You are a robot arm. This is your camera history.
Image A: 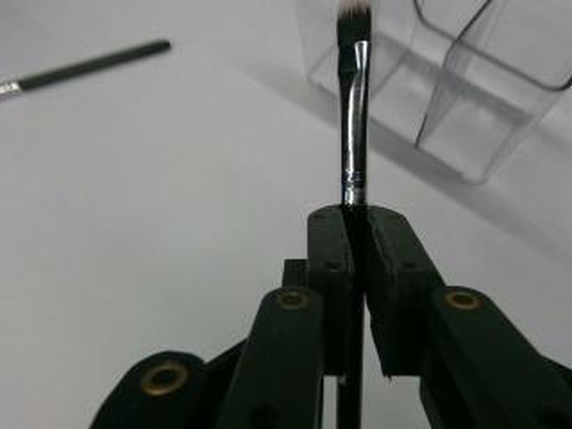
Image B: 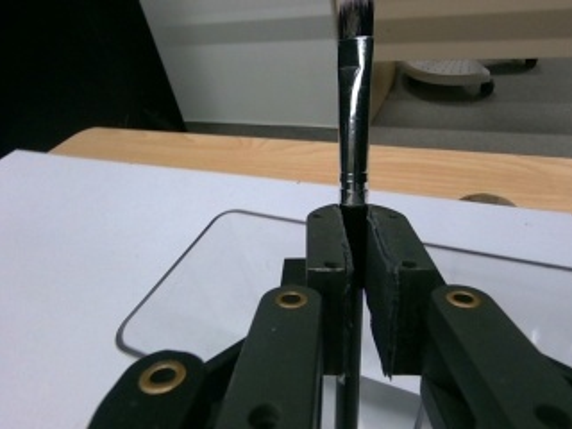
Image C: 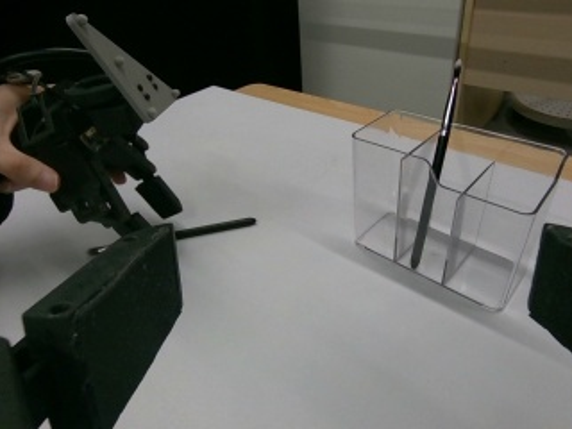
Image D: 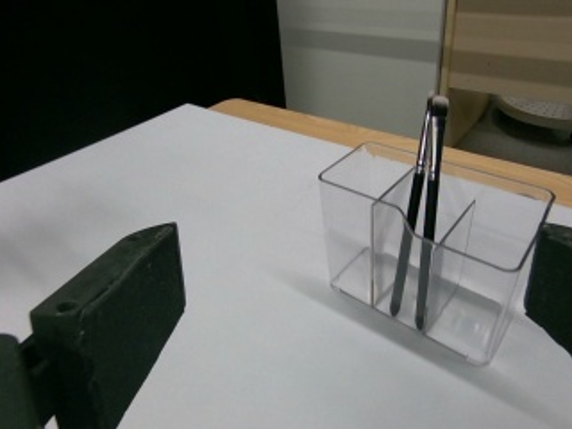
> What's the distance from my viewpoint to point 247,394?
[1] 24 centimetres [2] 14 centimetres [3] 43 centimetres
[1]
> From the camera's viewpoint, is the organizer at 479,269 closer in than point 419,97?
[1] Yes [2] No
[1]
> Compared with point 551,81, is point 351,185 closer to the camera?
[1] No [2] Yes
[2]
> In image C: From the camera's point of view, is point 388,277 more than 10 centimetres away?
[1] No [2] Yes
[2]
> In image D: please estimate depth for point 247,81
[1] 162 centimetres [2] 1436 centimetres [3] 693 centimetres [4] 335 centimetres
[1]
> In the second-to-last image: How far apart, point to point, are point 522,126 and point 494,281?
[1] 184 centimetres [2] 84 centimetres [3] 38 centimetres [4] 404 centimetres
[1]
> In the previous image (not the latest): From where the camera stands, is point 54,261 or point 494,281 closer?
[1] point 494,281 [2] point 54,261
[1]
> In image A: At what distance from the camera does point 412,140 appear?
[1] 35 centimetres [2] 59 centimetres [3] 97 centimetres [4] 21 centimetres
[4]
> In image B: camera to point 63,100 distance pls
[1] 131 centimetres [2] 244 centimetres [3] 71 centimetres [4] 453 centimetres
[1]
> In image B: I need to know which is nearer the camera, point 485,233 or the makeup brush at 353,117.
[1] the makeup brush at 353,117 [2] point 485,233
[1]
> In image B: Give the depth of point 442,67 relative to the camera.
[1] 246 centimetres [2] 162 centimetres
[2]
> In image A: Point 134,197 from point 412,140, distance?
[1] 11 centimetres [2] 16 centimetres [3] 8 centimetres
[2]
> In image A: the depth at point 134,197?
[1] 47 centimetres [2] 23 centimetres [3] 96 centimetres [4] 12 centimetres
[2]
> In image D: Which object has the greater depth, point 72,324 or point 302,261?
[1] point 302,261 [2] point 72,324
[1]
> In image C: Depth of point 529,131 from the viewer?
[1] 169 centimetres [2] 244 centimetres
[1]
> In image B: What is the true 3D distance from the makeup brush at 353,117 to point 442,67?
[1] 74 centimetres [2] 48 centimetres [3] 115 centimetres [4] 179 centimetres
[4]
